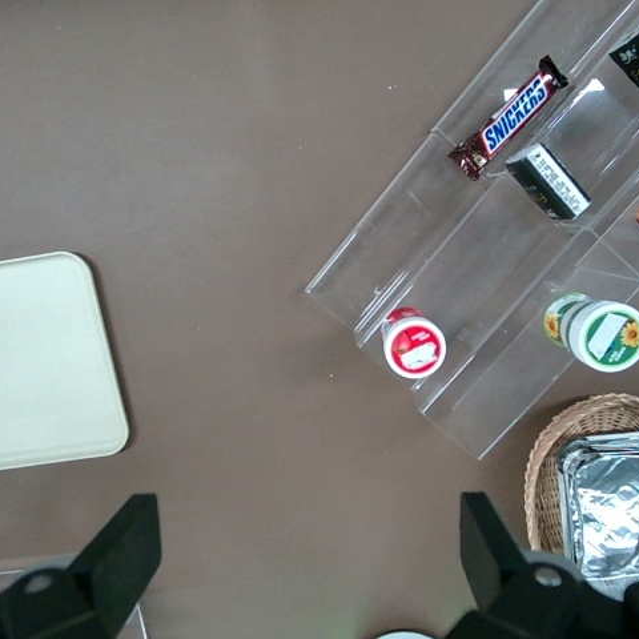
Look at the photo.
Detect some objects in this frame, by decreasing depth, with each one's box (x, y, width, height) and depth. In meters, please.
1. chocolate bar: [449, 56, 119, 124]; 0.491 m
2. small black box: [506, 144, 84, 76]; 0.426 m
3. red white plastic jar: [382, 308, 64, 71]; 0.415 m

